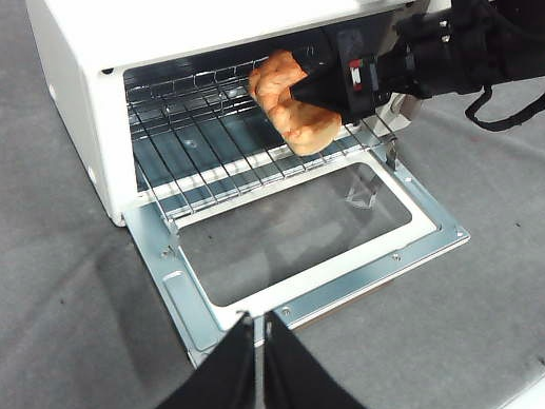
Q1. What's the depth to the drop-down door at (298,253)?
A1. 18.7 inches

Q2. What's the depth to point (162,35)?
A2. 12.6 inches

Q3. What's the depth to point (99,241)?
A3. 17.7 inches

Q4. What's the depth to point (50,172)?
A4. 19.2 inches

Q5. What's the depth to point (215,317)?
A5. 14.8 inches

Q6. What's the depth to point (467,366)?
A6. 17.0 inches

